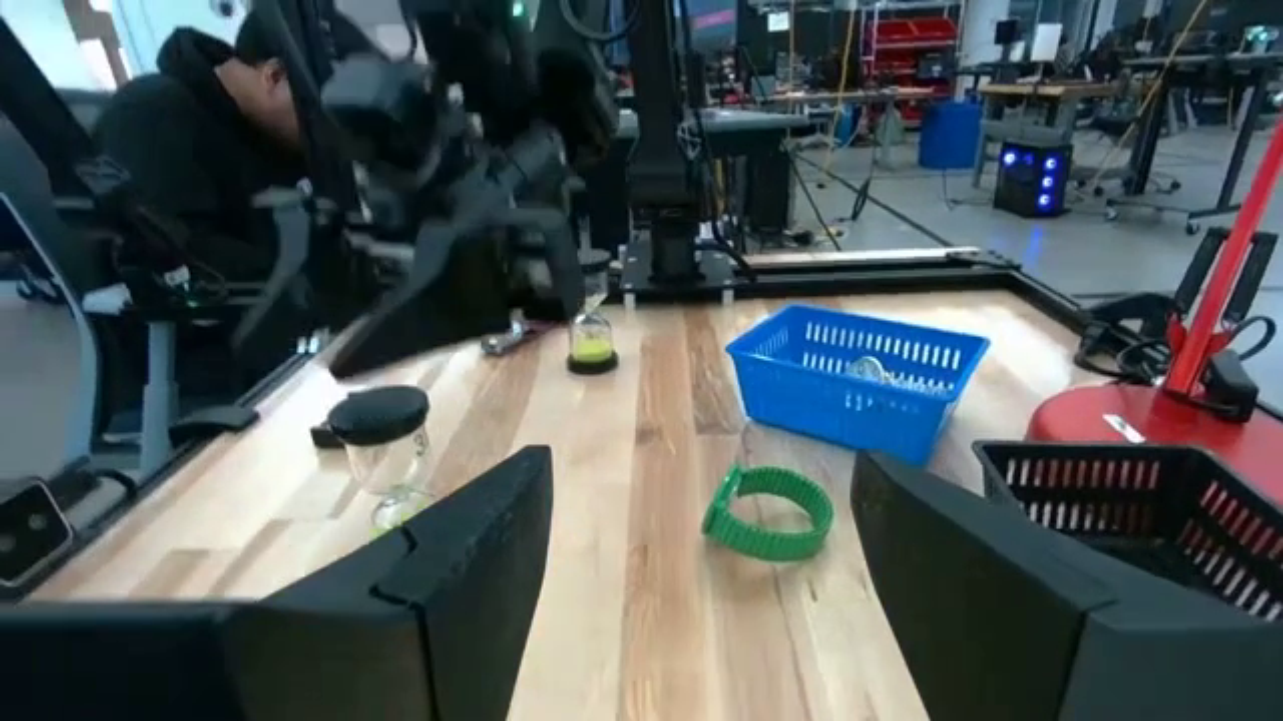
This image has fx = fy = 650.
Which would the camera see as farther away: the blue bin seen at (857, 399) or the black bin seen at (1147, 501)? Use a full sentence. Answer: Of the blue bin seen at (857, 399) and the black bin seen at (1147, 501), the camera is farther from the blue bin.
